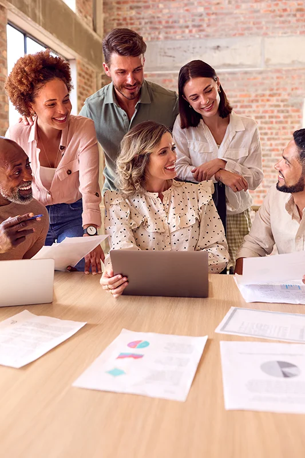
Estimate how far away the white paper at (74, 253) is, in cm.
168.4
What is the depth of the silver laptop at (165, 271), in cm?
155.2
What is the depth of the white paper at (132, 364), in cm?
99.8
